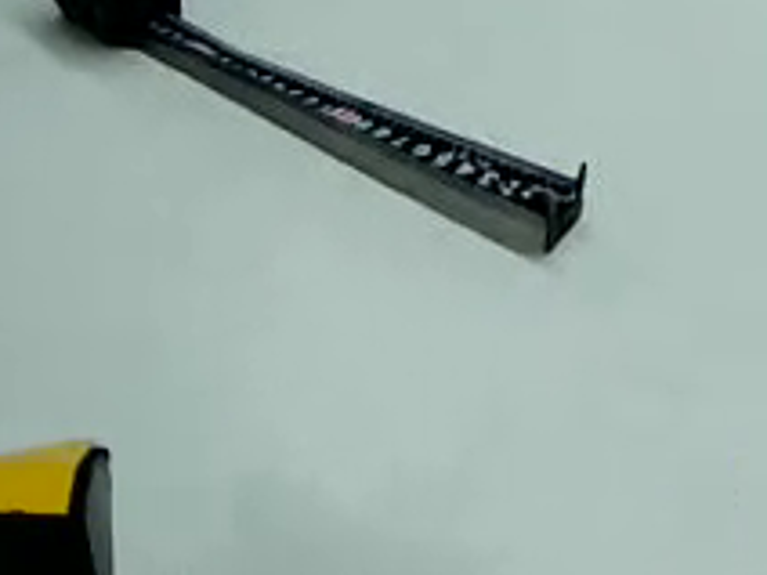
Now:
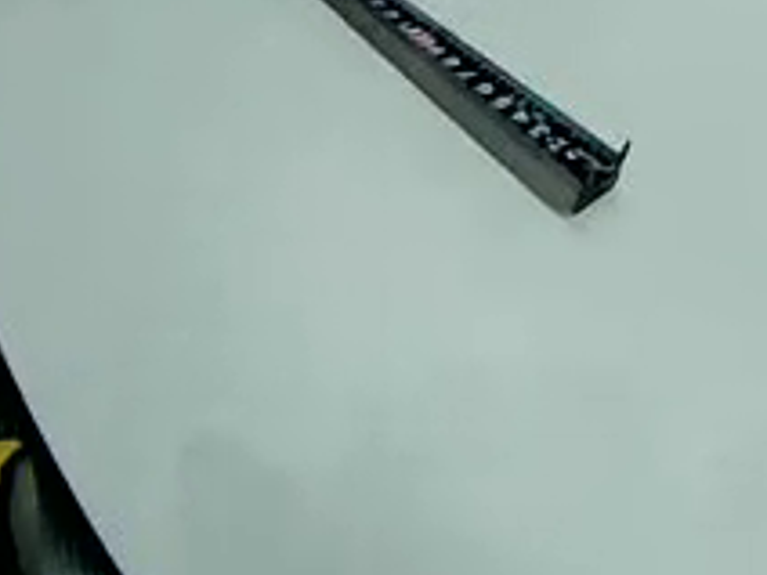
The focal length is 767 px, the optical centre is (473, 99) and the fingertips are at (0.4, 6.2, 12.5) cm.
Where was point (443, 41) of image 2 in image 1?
[368, 115]
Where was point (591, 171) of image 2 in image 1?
[553, 205]
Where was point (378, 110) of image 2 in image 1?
[318, 197]
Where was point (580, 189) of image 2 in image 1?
[546, 226]
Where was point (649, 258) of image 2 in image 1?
[624, 280]
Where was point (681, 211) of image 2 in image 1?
[649, 225]
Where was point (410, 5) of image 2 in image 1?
[327, 87]
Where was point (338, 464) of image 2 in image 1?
[344, 542]
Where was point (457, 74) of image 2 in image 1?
[391, 143]
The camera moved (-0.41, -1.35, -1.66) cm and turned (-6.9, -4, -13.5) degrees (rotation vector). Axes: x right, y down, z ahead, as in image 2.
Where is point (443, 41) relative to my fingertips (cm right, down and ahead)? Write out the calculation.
Same point in image 1: (368, 115)
Lens distortion: small
Corrected for the turn = (368, 115) rotated by (6.9, 4, 13.5) degrees = (431, 5)
Shift in y = 5 - 41 = -36 px
Pixels from centre = 5 - 99 = -94 px
Depth = (focal length × move down - pixels from centre × move ahead) / shift = (767 × (-1.35) - (-94) × (-1.66)) / (-36) = (-1035.45 - 156.04) / (-36) = -1191.49 / (-36) = 33.1 cm
Right of the camera = (x - centre x) × depth / focal length = (443 - 473) × 33.1 / 767 = -1.3 cm
Down from the camera = (y - centre y) × depth / focal length = (41 - 99) × 33.1 / 767 = -2.5 cm
From the fingertips = (right, down, depth) - fingertips = (-1.3, -2.5, 33.1) - (0.4, 6.2, 12.5) = (-1.7, -8.7, 20.6) cm
Between the fingers? no
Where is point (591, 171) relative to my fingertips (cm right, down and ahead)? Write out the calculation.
Same point in image 1: (553, 205)
Lens distortion: small
Corrected for the turn = (553, 205) rotated by (6.9, 4, 13.5) degrees = (590, 135)
Shift in y = 135 - 171 = -36 px
Pixels from centre = 135 - 99 = 36 px
Depth = (focal length × move down - pixels from centre × move ahead) / shift = (767 × (-1.35) - 36 × (-1.66)) / (-36) = (-1035.45 - (-59.76)) / (-36) = -975.69 / (-36) = 27.1 cm
Right of the camera = (x - centre x) × depth / focal length = (591 - 473) × 27.1 / 767 = 4.2 cm
Down from the camera = (y - centre y) × depth / focal length = (171 - 99) × 27.1 / 767 = 2.5 cm
From the fingertips = (right, down, depth) - fingertips = (4.2, 2.5, 27.1) - (0.4, 6.2, 12.5) = (3.8, -3.7, 14.6) cm
Between the fingers? no
